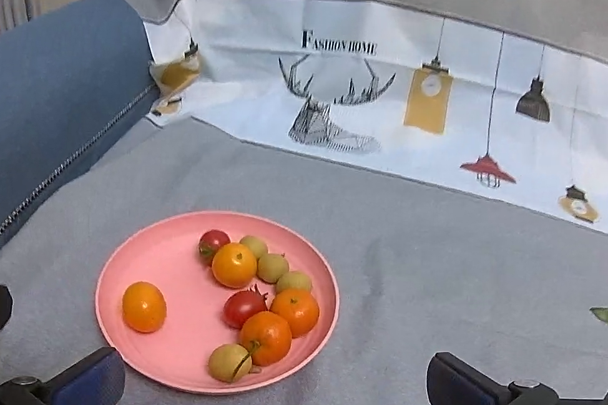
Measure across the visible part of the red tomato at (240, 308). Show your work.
Real span ≈ 3.7 cm
Endpoints: (224, 321), (261, 293)
Span in the image = √((261 - 224)² + (321 - 293)²) = 46 px
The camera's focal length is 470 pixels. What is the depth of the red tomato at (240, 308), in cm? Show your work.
Distance = focal length × real span / span in the image = 470 × 3.7 / 46 = 37.8 cm
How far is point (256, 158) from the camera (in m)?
0.575
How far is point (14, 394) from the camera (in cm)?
7.9
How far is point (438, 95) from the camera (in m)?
0.651
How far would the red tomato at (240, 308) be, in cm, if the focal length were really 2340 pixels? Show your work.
Distance = focal length × real span / span in the image = 2340 × 3.7 / 46 = 188.2 cm
